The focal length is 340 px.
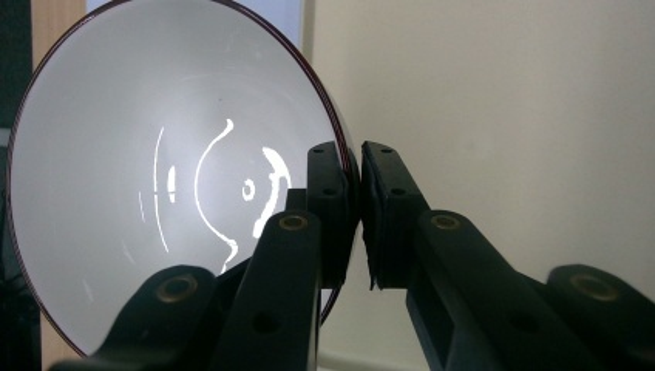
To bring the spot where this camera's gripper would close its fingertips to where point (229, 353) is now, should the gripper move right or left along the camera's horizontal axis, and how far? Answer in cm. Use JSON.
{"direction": "left", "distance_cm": 1.8}

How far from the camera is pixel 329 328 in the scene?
11.47 inches

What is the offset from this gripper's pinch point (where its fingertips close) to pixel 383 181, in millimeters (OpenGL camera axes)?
(10, -4, 20)

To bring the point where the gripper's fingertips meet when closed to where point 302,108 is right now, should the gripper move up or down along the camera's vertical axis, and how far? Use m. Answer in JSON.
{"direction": "up", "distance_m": 0.025}

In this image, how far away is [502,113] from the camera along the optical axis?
24.3cm

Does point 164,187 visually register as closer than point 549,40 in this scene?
Yes

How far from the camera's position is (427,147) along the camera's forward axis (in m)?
0.258

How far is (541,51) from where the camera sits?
23.3cm

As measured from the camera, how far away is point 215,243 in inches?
6.56

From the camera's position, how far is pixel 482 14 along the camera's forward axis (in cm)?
24.0

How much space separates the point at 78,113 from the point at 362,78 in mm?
189

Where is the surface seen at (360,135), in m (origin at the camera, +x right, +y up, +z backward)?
(0.026, 0.040, -0.270)

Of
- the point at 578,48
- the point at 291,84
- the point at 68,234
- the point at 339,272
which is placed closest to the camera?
the point at 339,272

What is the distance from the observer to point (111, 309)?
15.3 cm

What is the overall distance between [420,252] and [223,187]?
4.48 inches

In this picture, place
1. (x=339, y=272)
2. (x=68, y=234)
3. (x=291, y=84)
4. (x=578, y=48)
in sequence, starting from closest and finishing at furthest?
1. (x=339, y=272)
2. (x=291, y=84)
3. (x=68, y=234)
4. (x=578, y=48)

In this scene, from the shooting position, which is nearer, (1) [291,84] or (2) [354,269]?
(1) [291,84]

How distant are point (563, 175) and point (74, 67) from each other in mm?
290

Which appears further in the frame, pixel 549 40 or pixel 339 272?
pixel 549 40

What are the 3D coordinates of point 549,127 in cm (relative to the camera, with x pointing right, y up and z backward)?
(15.7, 4.1, -23.6)

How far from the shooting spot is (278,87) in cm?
12.9

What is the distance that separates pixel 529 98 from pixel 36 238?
0.990ft

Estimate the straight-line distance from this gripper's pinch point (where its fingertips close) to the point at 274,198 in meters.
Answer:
0.058

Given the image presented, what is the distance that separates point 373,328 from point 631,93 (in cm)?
25.2

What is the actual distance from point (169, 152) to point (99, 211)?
44mm

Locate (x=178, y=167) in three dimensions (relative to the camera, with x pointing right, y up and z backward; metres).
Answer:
(-0.072, 0.009, -0.162)

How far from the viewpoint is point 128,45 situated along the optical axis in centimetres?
12.8
